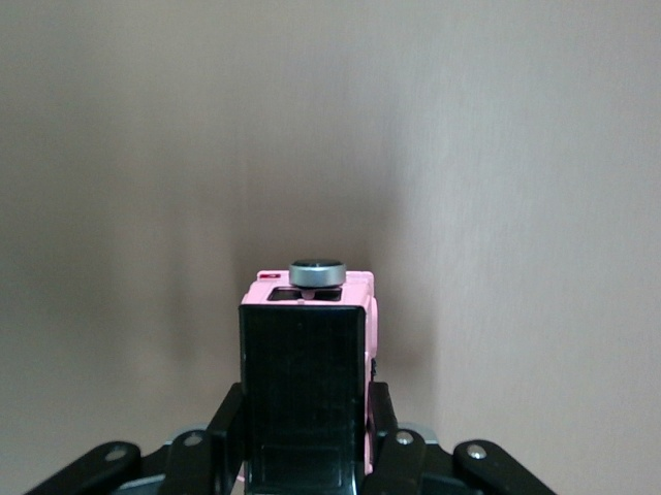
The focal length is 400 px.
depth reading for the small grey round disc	143 millimetres
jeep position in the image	not found
